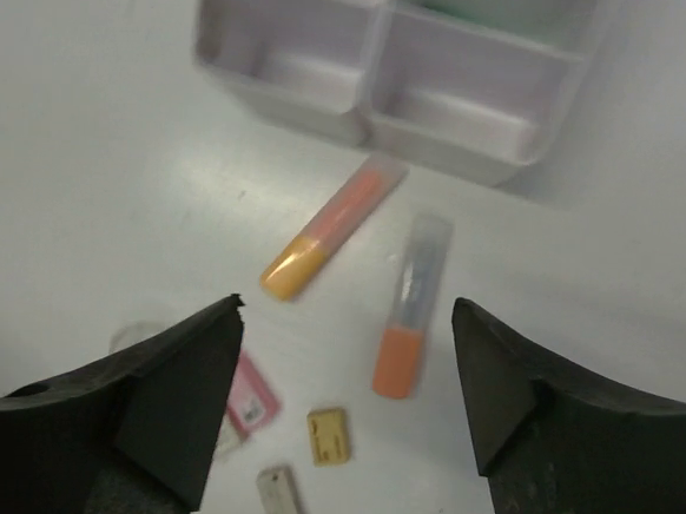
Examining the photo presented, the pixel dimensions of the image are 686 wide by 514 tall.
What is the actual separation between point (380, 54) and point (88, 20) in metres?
0.23

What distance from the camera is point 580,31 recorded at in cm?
22.5

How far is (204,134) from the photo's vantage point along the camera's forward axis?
31.8 cm

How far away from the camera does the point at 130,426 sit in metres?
0.08

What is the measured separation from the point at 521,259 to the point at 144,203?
0.839 feet

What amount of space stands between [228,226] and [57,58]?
17.6 cm

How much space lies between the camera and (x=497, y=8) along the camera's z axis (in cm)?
26.6

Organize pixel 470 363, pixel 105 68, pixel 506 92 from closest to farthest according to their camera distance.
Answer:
pixel 470 363, pixel 506 92, pixel 105 68

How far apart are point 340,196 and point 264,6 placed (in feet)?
0.38

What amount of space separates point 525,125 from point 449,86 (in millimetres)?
54

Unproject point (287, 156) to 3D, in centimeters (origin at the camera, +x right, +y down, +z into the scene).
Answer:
(-3.7, -6.7, 31.1)

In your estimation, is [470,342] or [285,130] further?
[285,130]

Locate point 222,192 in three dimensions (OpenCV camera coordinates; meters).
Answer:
(-0.081, -0.043, 0.316)

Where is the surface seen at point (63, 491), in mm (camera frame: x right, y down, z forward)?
(-39, 33, 67)

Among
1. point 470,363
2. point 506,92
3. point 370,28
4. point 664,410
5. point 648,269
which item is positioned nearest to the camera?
point 664,410

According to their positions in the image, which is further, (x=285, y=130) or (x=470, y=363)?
(x=285, y=130)

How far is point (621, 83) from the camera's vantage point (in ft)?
0.93

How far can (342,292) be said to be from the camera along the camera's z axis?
30.4cm

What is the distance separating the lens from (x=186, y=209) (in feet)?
1.05

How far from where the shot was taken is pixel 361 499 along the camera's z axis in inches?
11.85

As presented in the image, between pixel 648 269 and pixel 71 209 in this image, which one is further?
pixel 71 209

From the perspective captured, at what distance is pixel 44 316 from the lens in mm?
331
